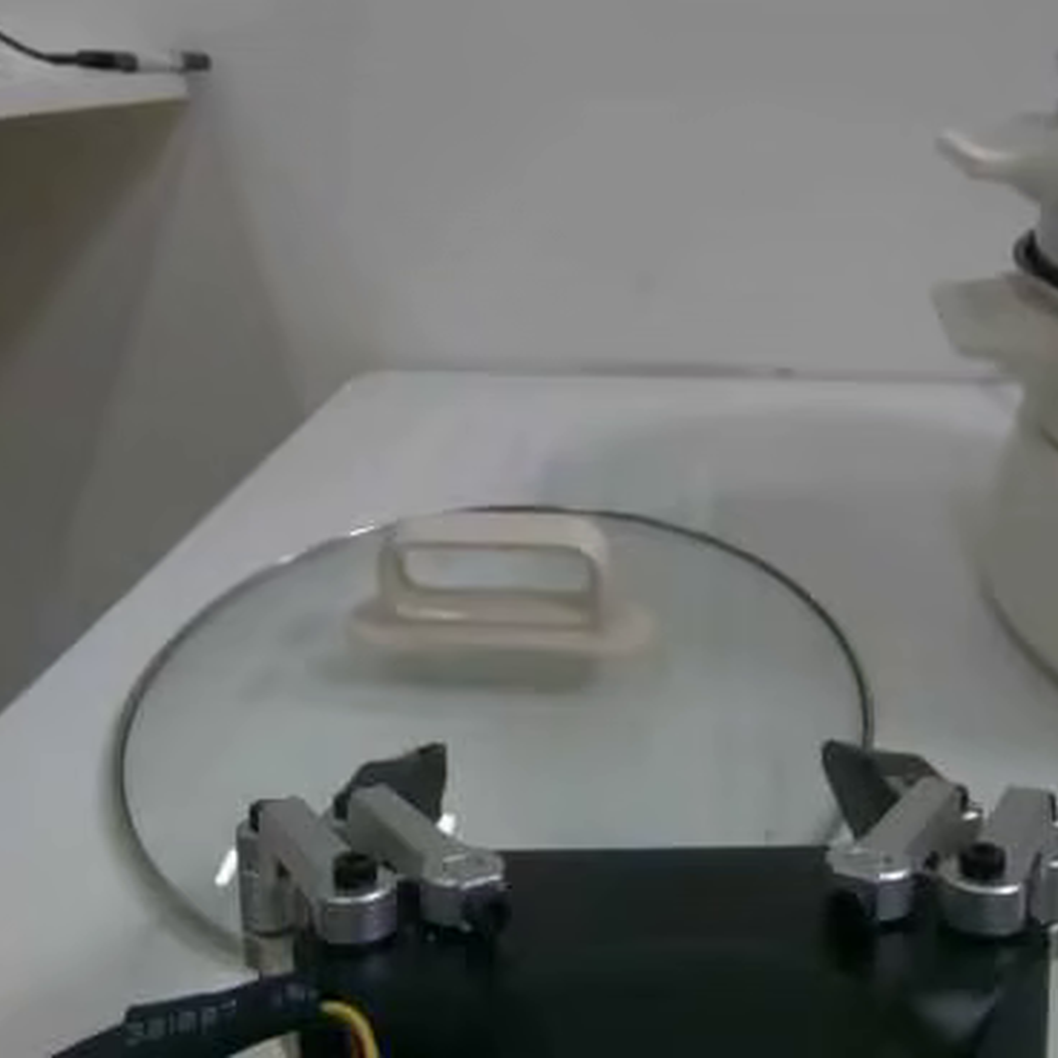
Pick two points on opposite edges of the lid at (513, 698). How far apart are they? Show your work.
Physical size: about 28.5 cm
Edge pixels: (117, 768), (844, 640)
Apparent size = sqrt((844 - 117)^2 + (768 - 640)^2) = 738 px
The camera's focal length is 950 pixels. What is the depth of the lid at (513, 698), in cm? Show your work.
Depth = focal length * physical size / apparent size = 950 * 28.5 / 738 = 36.7 cm
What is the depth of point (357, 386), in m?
0.697
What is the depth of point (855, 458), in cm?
56.8
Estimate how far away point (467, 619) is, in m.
0.359
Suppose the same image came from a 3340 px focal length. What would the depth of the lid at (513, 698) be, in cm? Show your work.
Depth = focal length * physical size / apparent size = 3340 * 28.5 / 738 = 129.0 cm
